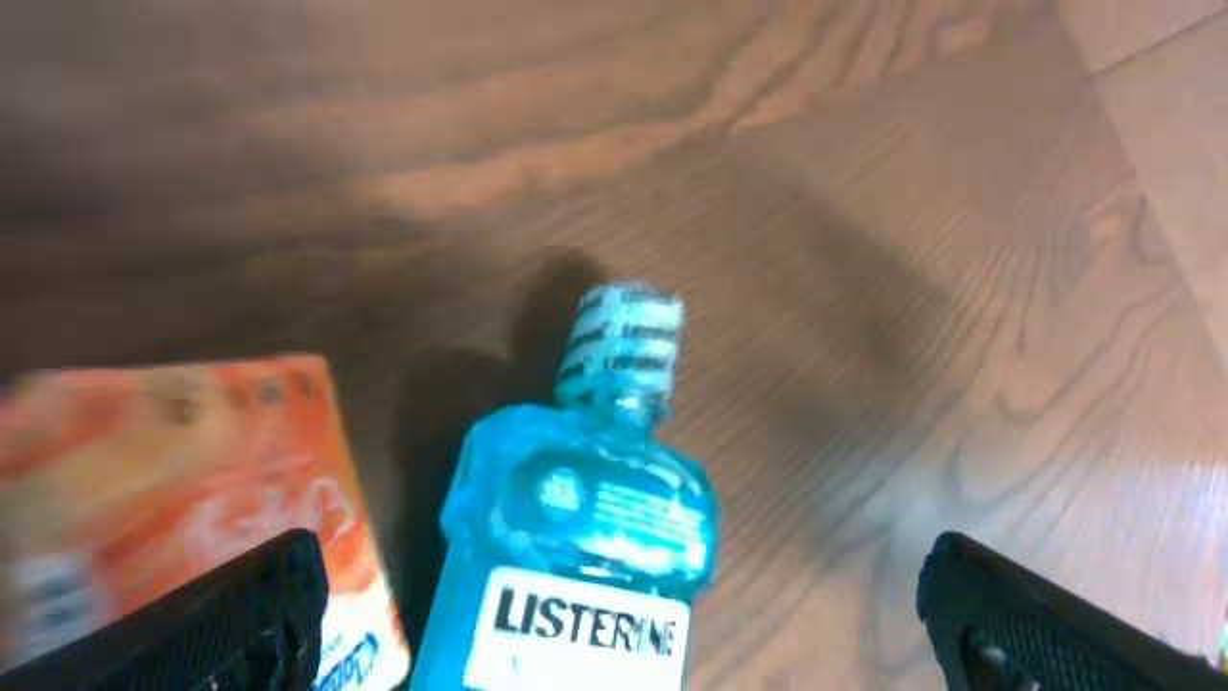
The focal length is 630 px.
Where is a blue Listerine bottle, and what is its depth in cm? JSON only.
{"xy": [576, 519], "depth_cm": 14.0}
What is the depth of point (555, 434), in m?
0.146
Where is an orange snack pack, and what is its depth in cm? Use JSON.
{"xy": [171, 478], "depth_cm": 10.1}
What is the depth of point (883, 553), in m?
0.259
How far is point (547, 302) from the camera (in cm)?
19.4
